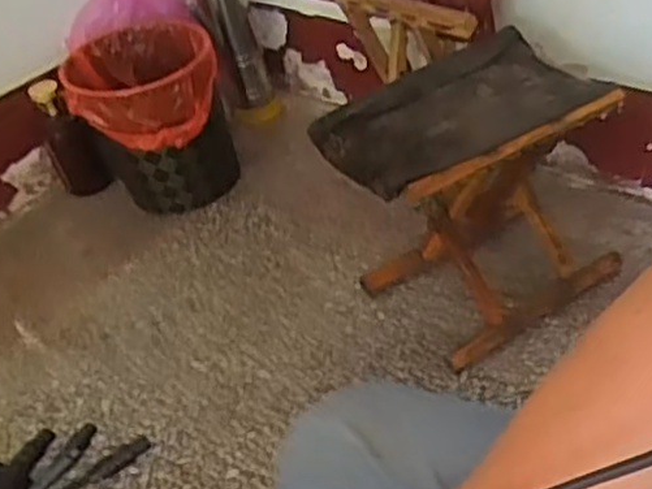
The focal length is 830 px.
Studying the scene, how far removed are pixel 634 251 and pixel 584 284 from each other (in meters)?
0.123

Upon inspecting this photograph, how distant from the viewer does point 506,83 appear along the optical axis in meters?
1.060

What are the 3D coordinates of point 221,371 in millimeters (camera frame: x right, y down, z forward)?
(-141, 179, 1197)

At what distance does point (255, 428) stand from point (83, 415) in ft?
0.810

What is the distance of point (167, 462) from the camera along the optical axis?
3.569 feet

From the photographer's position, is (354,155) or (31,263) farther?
(31,263)

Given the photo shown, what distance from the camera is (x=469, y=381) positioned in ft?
3.567

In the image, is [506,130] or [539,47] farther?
[539,47]

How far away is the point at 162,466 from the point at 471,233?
52.6 cm

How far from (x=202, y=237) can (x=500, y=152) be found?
0.652m

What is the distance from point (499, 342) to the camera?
1.118 m

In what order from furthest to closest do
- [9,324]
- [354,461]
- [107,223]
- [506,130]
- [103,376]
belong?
[107,223] → [9,324] → [103,376] → [506,130] → [354,461]

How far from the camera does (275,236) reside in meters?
1.409

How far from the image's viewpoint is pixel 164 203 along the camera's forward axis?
4.933 feet

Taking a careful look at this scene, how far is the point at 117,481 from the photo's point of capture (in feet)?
3.563

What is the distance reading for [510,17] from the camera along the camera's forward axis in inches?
49.29

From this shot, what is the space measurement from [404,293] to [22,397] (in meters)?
0.554

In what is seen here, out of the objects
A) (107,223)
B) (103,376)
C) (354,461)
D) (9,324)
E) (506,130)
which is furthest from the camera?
(107,223)

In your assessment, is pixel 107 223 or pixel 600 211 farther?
pixel 107 223

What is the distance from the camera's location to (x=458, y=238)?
1.198 meters

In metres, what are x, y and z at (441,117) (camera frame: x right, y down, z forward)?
(0.143, -0.154, 1.019)

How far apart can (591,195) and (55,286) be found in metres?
0.880

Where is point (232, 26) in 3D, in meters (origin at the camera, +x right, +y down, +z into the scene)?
(-0.162, -0.395, 1.602)
